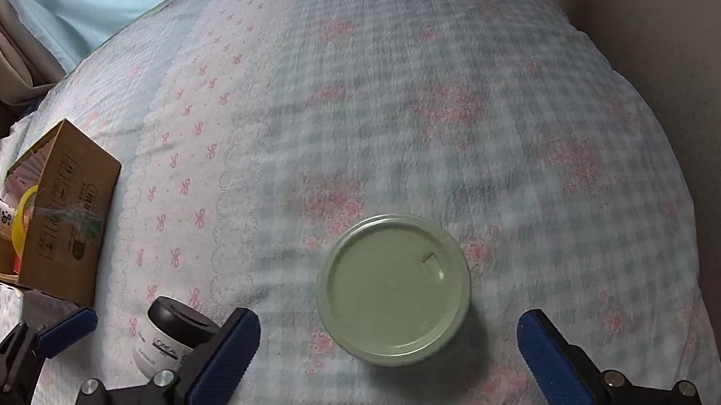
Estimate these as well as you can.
Q1. Need depth of the pale green-lidded jar from the camera. Roughly is fine.
A1. The pale green-lidded jar lies at roughly 13 centimeters from the camera.

Q2. Planning a pinch grasp on the pale green-lidded jar: how wide is it? Roughly is fine.
A2. In reality, the pale green-lidded jar is 7 centimeters wide.

